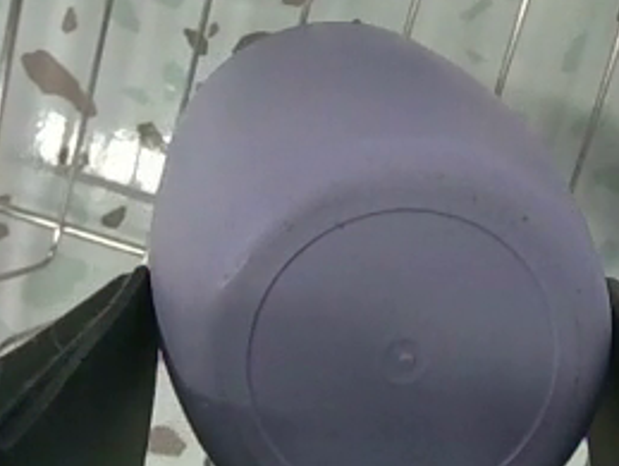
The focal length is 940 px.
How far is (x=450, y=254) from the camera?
109 mm

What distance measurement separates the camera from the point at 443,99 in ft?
0.40

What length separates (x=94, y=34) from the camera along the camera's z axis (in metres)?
0.32

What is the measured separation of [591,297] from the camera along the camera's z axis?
11.4 cm

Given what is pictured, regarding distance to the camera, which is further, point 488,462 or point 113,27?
point 113,27

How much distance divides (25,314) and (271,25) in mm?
138

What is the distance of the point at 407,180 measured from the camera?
0.11 metres

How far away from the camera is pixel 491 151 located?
4.40 inches

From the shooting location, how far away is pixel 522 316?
112mm

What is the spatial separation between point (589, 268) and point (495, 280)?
1.3 cm

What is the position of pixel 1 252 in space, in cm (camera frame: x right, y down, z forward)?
(-10.9, 0.6, 34.3)

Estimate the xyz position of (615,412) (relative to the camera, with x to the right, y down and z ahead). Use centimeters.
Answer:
(3.9, 2.3, 11.9)

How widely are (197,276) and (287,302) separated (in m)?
0.01

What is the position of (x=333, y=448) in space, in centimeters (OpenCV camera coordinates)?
(0.3, 2.6, 11.5)

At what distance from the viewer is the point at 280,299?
0.11m

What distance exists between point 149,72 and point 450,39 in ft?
0.33

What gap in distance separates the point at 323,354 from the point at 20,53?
24.5cm

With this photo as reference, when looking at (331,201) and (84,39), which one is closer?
(331,201)

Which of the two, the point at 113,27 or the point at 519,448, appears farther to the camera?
the point at 113,27

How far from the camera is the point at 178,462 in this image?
35.0 cm
